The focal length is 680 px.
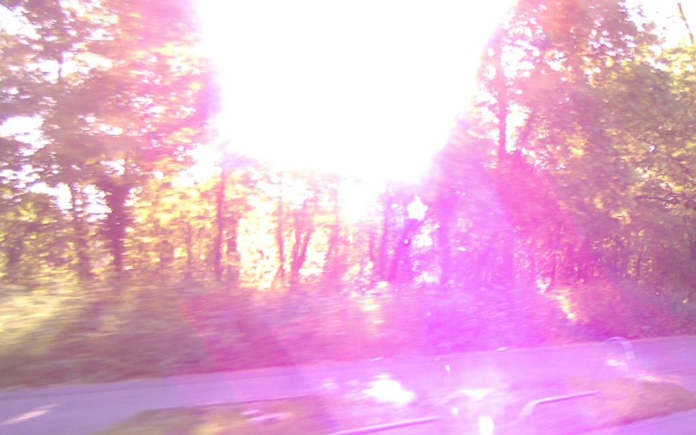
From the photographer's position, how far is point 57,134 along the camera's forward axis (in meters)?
15.4

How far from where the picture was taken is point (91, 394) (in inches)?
318

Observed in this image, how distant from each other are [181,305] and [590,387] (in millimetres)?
6013

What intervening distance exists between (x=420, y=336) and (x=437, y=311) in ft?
3.50

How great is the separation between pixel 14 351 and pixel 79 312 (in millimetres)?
1315

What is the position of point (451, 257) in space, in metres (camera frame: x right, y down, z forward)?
(4.02, 1.49, 26.01)

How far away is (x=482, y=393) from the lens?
8.50 metres

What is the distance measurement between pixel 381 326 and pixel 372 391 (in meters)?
4.01

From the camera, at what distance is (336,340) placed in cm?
1126

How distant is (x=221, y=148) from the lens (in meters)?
14.6

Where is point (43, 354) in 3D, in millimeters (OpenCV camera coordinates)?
(-3786, 1676, 8849)

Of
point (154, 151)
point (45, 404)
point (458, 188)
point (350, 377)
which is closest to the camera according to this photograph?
point (45, 404)

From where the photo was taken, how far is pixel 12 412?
7175 mm

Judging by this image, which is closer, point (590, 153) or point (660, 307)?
point (590, 153)

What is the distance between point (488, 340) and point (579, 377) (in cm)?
376

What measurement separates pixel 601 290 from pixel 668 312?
296 cm

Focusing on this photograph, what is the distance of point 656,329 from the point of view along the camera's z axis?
56.1 ft

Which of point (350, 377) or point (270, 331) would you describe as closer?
point (350, 377)

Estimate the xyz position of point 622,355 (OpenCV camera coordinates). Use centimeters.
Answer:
(542, 260, 1279)

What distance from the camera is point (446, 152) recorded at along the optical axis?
44.5 ft

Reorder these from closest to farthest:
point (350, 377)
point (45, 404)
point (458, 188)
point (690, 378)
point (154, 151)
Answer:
point (45, 404) < point (350, 377) < point (690, 378) < point (458, 188) < point (154, 151)

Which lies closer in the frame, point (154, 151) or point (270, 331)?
point (270, 331)

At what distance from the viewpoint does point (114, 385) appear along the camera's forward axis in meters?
8.68
